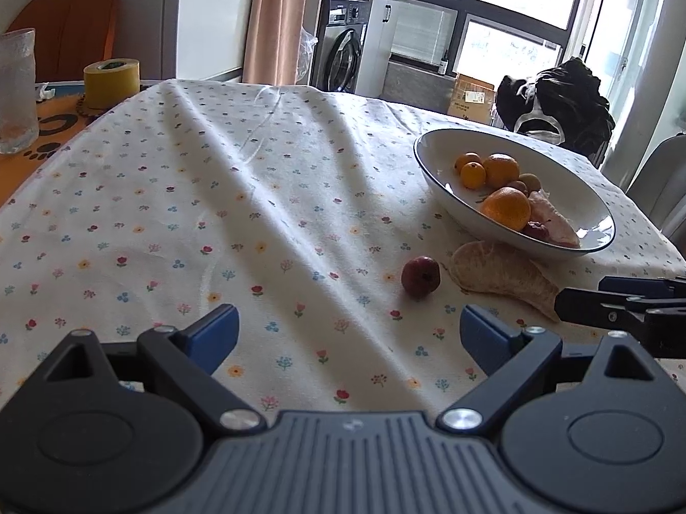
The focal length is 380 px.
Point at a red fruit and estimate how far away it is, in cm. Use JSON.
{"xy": [421, 277], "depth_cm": 22.8}
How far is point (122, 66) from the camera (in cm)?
40.1
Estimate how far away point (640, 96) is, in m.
1.006
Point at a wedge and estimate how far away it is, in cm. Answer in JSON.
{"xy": [502, 279], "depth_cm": 24.5}
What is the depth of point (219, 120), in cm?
40.1
